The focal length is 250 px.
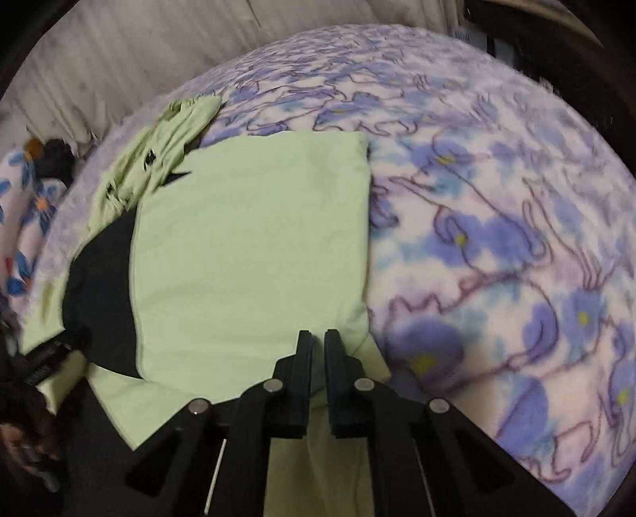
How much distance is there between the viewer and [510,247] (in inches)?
4.69

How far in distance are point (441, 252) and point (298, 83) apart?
346 mm

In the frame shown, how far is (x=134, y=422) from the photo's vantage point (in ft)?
0.352

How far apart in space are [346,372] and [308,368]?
1.5cm

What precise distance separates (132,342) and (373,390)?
0.595 ft

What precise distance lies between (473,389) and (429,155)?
17.5 cm

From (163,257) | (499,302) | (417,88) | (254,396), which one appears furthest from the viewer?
(417,88)

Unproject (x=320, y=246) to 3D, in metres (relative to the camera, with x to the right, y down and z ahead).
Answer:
(0.001, -0.016, 0.144)

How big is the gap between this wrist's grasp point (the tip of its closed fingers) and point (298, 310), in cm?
2.0

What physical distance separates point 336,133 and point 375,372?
19.5 centimetres

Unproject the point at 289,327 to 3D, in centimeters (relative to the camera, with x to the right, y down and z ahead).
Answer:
(-1.5, 2.8, 12.6)

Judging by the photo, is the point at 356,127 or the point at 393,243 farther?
the point at 356,127

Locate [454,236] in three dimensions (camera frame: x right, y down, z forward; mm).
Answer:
(85, -24, 135)

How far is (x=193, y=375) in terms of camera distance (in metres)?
0.123

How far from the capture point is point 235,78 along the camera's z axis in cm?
39.9

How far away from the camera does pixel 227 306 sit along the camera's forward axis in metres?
0.141

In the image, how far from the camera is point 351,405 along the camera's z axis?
2.74 inches

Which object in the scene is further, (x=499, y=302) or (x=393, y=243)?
(x=393, y=243)

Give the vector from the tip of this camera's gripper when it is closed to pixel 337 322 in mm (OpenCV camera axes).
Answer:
(8, -12, -9)

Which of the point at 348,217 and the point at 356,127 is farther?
the point at 356,127

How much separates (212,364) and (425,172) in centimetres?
19.9

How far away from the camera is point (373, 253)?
14.5 cm

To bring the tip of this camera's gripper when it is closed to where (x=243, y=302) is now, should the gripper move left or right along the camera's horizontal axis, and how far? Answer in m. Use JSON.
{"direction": "left", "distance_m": 0.046}

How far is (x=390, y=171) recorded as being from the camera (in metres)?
0.173

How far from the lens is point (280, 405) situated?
0.229ft

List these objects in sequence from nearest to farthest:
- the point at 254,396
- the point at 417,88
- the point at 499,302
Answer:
the point at 254,396 < the point at 499,302 < the point at 417,88

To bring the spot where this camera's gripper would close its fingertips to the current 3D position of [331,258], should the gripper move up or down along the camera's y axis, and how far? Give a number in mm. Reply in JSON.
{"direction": "up", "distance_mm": 45}
